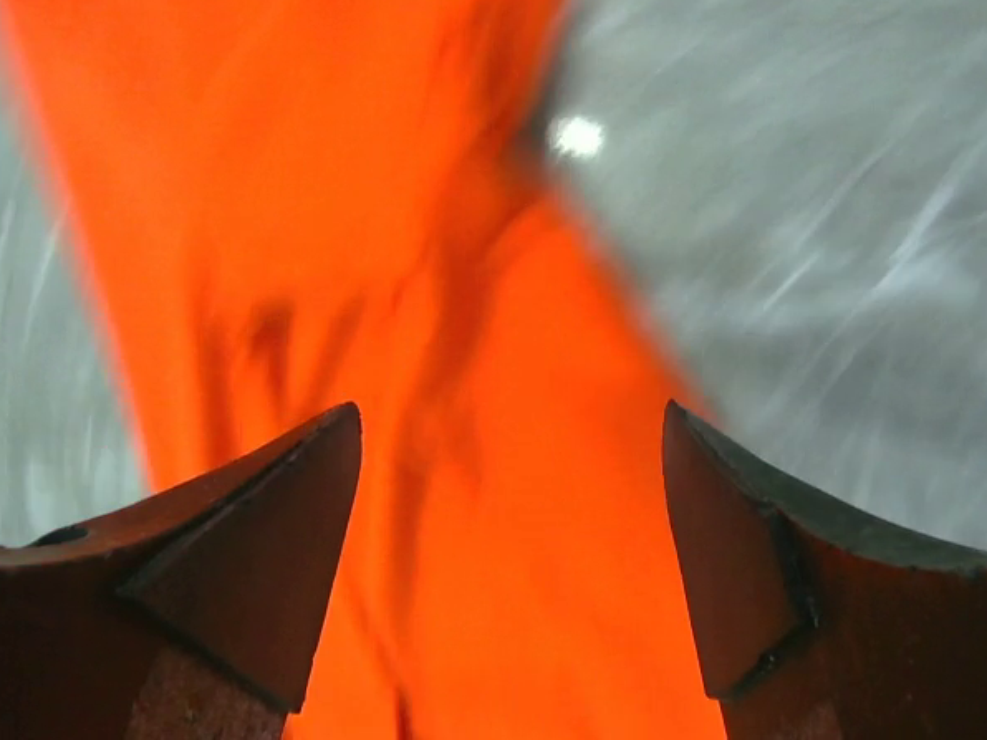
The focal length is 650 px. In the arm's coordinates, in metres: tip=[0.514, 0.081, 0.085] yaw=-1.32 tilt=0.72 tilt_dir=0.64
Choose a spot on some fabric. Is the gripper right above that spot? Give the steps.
Fabric: at (317, 217)
Going straight down, the gripper lands at: (583, 354)
Error right in the image: about -0.097 m
Error up in the image: about 0.042 m
Image right, in the arm's axes = (cos(yaw), sin(yaw)) = (cos(-1.32), sin(-1.32)) = (0.248, -0.969)
Image up, in the arm's axes = (-sin(yaw), cos(yaw)) = (0.969, 0.248)
Move = error right * image right + error up * image up = -0.097 * (0.248, -0.969) + 0.042 * (0.969, 0.248) = (0.017, 0.104) m
Target = tip + move = (0.514, 0.081) + (0.017, 0.104) = (0.531, 0.185) m
Distance to move = sqrt(0.017^2 + 0.104^2) = 0.105 m
Lined up (within 0.02 m)? 0.105 >= 0.02, so no
